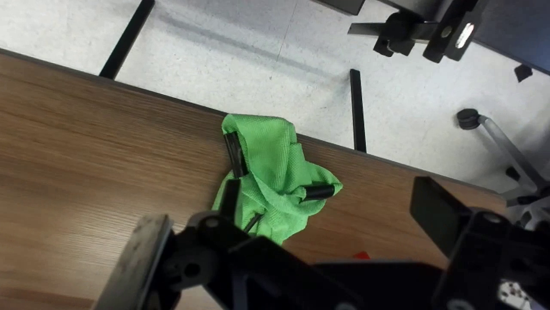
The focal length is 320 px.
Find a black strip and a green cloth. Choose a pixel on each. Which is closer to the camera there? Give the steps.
Black strip: at (115, 60), depth ≈ 77.9 cm
Green cloth: at (281, 171), depth ≈ 33.1 cm
Comparison: 33.1 < 77.9
Answer: green cloth
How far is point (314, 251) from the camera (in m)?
0.419
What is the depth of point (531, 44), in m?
0.309
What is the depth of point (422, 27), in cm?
29.1
